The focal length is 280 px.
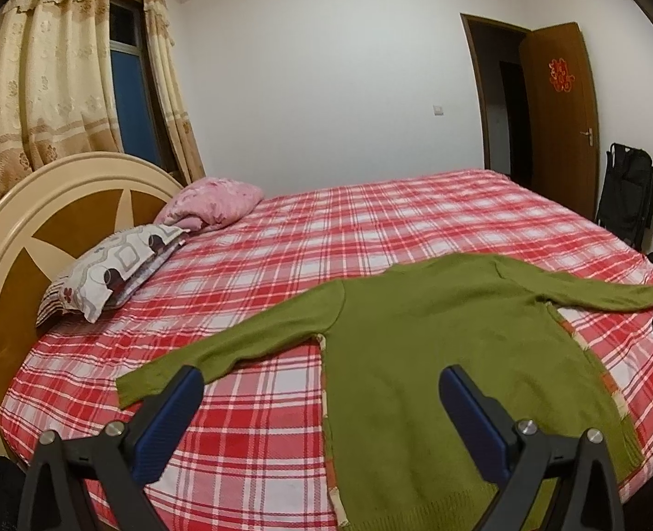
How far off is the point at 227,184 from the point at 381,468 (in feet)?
4.96

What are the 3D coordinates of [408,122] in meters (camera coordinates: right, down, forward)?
(0.690, -1.209, 2.086)

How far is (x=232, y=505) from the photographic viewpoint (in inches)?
8.17

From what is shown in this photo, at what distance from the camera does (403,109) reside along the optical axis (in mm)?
2035

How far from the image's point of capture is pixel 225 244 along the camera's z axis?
93.3 cm

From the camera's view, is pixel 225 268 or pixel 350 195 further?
pixel 350 195

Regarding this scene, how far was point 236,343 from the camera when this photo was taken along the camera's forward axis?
1.418 ft

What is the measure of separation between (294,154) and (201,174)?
2.531 feet

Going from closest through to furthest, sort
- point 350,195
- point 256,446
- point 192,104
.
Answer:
point 256,446, point 350,195, point 192,104

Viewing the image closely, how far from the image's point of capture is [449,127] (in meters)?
2.10

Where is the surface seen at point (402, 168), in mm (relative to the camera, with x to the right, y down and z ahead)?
(647, -833, 2244)

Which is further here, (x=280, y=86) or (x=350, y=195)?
(x=280, y=86)

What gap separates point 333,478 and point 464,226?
28.32 inches

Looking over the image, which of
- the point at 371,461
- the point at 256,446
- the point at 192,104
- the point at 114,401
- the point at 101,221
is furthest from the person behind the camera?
the point at 192,104

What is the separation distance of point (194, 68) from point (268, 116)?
819 millimetres

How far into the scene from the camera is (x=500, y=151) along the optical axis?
3455 mm

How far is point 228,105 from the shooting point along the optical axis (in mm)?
1923

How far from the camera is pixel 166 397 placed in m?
0.08

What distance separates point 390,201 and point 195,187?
0.99 meters

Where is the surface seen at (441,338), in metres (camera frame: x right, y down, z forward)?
(0.169, 0.105, 0.379)

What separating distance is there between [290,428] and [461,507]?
0.22 m

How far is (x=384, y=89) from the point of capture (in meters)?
1.96

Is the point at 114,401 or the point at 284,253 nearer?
the point at 114,401
